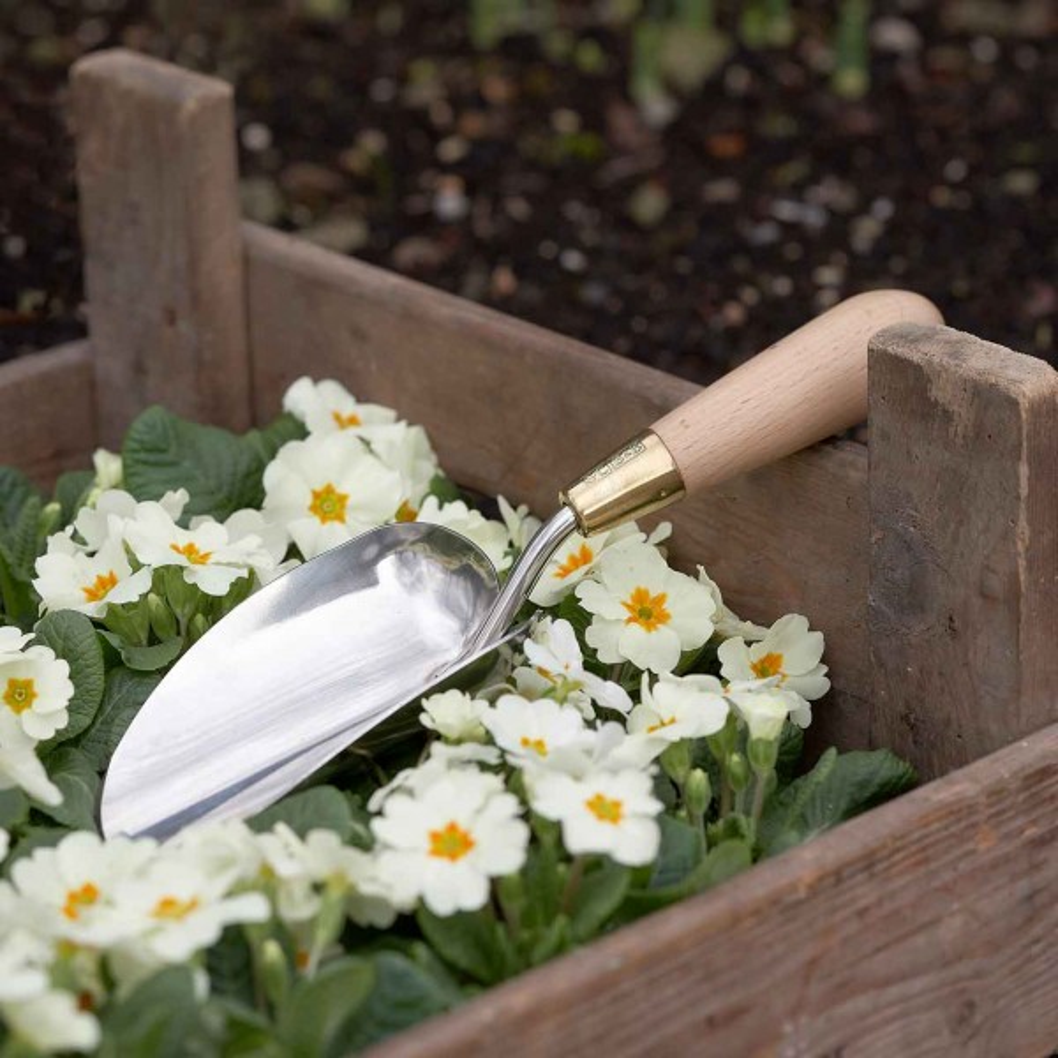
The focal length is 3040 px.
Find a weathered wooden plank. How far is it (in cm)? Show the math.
Location: (563, 431)
Edges: (251, 267), (864, 595)
Apparent span = √((864 - 251)² + (595 - 267)²) = 695 px
Actual span ≈ 22.7 cm
Depth = focal length × actual span / apparent span = 3040 × 22.7 / 695 = 99.3 cm
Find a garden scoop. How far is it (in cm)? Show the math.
Location: (448, 595)
Edges: (103, 799), (928, 305)
Apparent span = √((928 - 103)² + (799 - 305)²) = 962 px
Actual span ≈ 28.0 cm
Depth = focal length × actual span / apparent span = 3040 × 28.0 / 962 = 88.5 cm
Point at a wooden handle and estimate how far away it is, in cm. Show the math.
Location: (785, 390)
Edges: (679, 468), (923, 298)
Apparent span = √((923 - 679)² + (468 - 298)²) = 297 px
Actual span ≈ 8.6 cm
Depth = focal length × actual span / apparent span = 3040 × 8.6 / 297 = 88.0 cm
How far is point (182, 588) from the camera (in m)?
0.90
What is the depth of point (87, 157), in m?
1.09
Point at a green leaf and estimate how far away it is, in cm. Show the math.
Location: (831, 796)
Edges: (759, 833), (903, 760)
Apparent span = √((903 - 759)² + (833 - 760)²) = 161 px
Actual span ≈ 4.5 cm
Depth = focal length × actual span / apparent span = 3040 × 4.5 / 161 = 85.0 cm
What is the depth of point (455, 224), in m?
1.45
